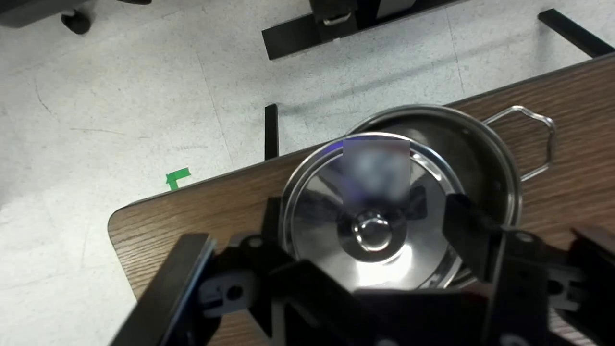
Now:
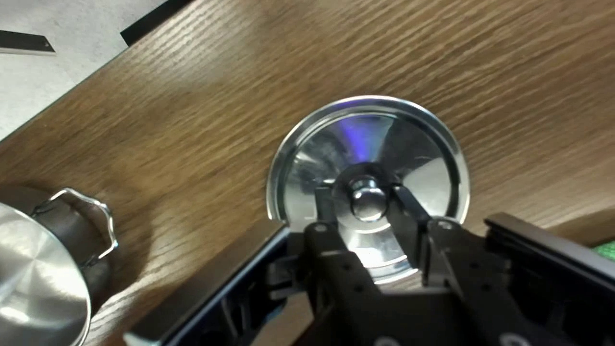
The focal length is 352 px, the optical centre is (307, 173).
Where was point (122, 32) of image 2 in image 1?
[262, 31]
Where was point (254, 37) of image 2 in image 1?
out of view
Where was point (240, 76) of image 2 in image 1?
out of view
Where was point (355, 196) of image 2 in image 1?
moved
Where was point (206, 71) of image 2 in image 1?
out of view
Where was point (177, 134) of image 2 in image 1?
[603, 151]
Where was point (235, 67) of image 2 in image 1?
out of view
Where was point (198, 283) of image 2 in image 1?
on the gripper
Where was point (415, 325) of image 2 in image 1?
on the gripper
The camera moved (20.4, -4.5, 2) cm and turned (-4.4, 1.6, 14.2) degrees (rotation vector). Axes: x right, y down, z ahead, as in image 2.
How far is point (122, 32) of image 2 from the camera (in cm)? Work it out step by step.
In image 1: (262, 31)
Lens distortion: small
With the camera's turn undone = (262, 31) rotated by (4.4, -1.6, -14.2) degrees = (212, 15)
Parallax in x = 212 − 122 = 90 px
Pixels from centre = 212 − 307 = -95 px
Depth = (focal length × move right − pixels from centre × move ahead) / parallax = (352 × 20.4 − (-95) × 2) / 90 = (7180.8 − (-190)) / 90 = 7370.8 / 90 = 81.9 cm
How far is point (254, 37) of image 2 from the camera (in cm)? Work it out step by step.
In image 1: out of view, so can't triangulate
Estimated depth ≈ 15.0 cm
